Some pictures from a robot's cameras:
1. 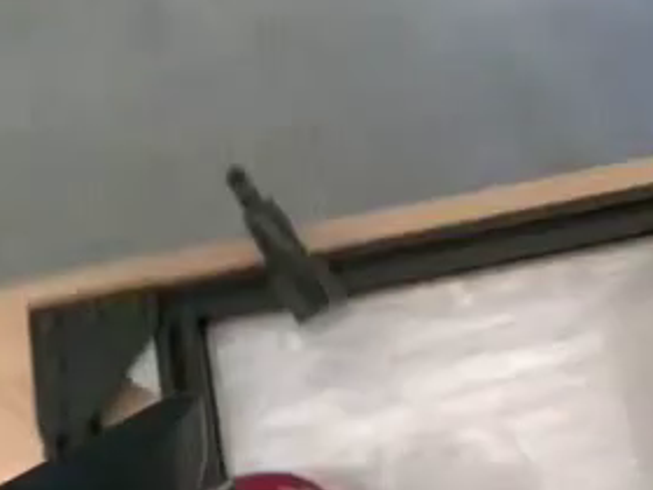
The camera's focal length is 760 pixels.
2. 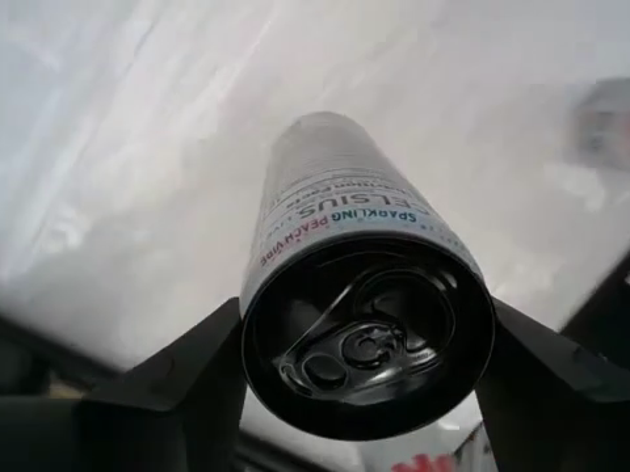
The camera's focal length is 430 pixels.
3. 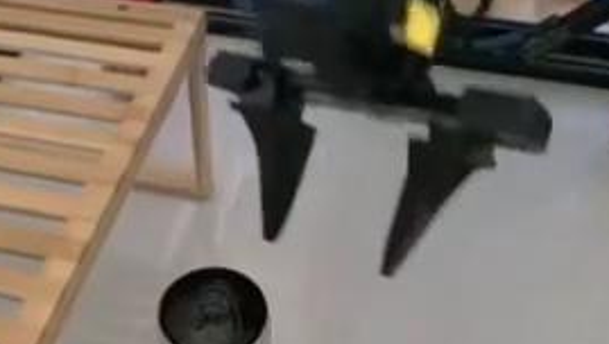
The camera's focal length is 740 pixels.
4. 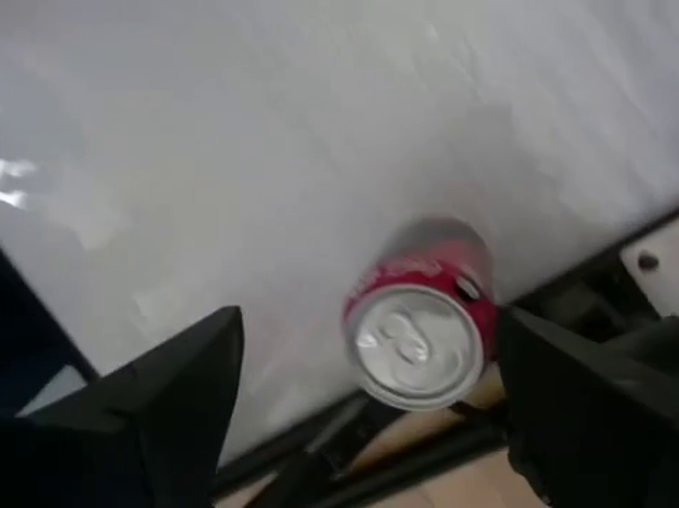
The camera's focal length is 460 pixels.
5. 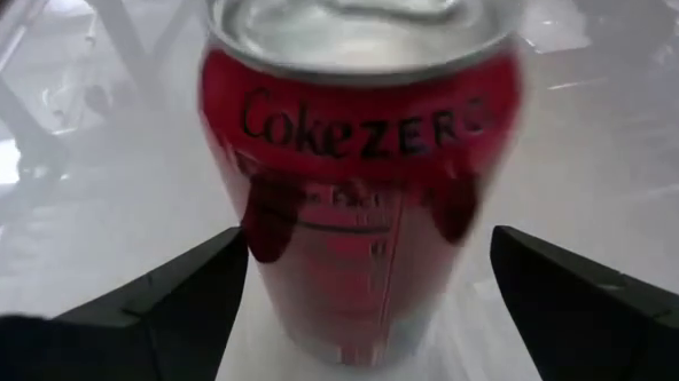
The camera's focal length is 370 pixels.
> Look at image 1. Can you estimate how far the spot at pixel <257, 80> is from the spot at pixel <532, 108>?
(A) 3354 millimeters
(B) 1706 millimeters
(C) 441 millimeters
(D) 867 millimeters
C
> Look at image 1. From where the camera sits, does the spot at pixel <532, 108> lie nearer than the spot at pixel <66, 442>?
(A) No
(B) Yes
A
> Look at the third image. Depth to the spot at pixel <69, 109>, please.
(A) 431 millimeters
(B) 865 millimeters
A
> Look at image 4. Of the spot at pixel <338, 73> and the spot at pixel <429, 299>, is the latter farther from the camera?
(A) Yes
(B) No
B
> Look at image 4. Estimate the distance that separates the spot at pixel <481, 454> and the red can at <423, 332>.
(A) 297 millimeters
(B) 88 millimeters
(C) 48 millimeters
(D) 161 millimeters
D
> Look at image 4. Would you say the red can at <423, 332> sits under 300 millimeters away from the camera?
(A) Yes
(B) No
A
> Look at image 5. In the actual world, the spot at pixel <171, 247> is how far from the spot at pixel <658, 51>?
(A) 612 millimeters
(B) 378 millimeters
B
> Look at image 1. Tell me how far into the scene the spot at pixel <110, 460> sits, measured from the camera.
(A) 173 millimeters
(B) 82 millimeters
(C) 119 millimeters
B
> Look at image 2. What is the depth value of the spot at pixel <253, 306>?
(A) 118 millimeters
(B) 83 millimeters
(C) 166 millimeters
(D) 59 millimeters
B
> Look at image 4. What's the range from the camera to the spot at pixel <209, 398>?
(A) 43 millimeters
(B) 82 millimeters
B
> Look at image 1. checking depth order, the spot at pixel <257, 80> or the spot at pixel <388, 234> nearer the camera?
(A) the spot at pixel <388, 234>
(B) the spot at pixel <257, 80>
A
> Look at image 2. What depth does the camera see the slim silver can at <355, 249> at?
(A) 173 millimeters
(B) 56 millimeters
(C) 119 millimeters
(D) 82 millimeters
D
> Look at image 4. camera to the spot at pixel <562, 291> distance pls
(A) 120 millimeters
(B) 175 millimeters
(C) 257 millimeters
C
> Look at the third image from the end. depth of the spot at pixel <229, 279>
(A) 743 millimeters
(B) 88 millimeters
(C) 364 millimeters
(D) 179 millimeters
C
